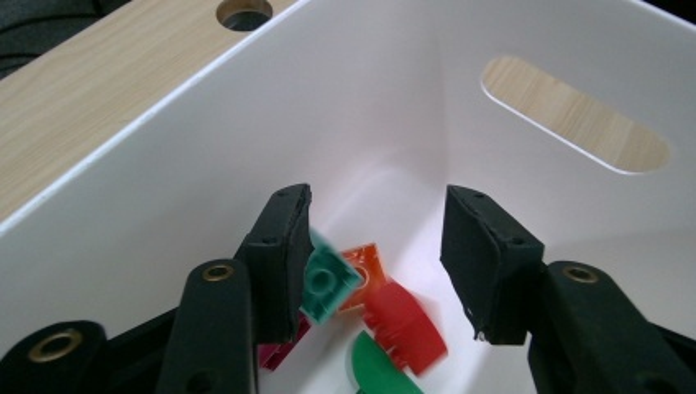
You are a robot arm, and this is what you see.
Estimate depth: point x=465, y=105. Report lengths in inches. I'd say 7.3 in.
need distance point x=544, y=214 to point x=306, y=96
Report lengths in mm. Approximately 151 mm.
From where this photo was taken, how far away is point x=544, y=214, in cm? Approximately 20.2 cm.
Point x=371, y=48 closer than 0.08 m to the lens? No
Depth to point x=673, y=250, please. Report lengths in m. Close to 0.158 m.
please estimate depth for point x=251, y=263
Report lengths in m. 0.075 m.
